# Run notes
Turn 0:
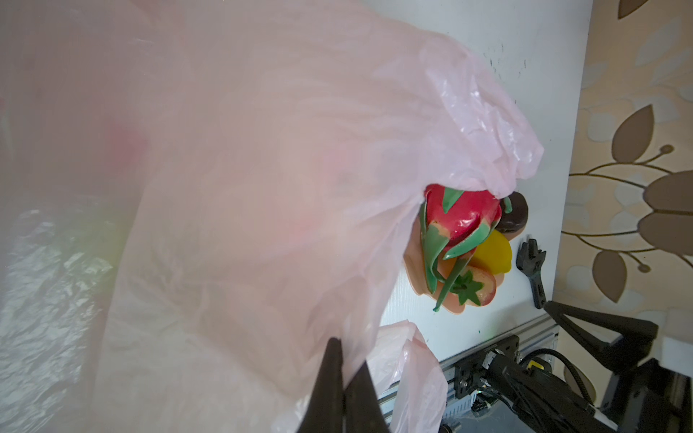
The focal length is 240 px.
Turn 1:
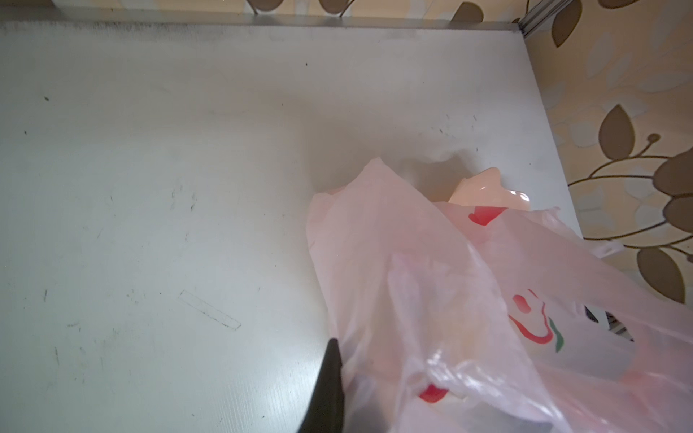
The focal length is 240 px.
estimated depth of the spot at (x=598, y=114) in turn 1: 548 mm.
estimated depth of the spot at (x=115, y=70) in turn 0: 196 mm.
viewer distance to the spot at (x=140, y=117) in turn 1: 343 mm.
